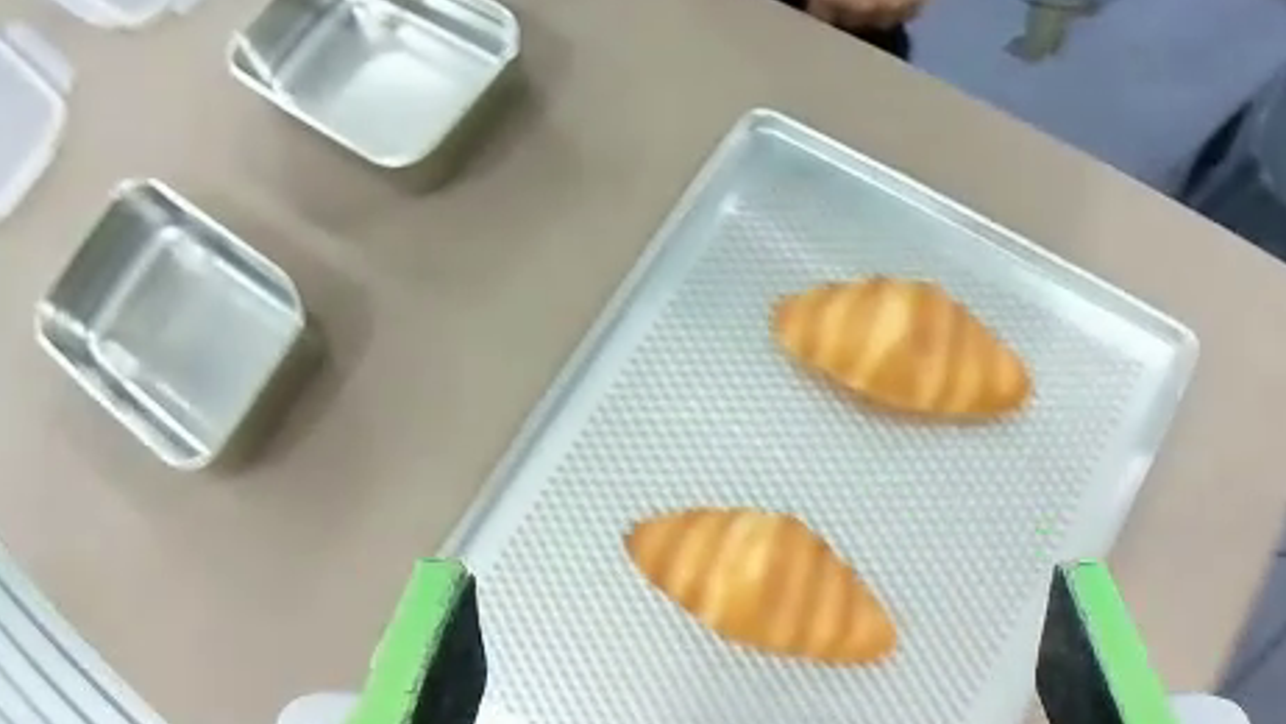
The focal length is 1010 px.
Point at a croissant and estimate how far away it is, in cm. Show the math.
Location: (752, 575)
Edge pixels: (632, 557), (878, 602)
Apparent size = √((878 - 632)² + (602 - 557)²) = 250 px
True size ≈ 12.7 cm
Depth = focal length · true size / apparent size = 1010 · 12.7 / 250 = 51.3 cm
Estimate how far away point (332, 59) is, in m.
0.645
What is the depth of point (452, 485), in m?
0.538
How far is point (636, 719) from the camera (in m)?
0.492
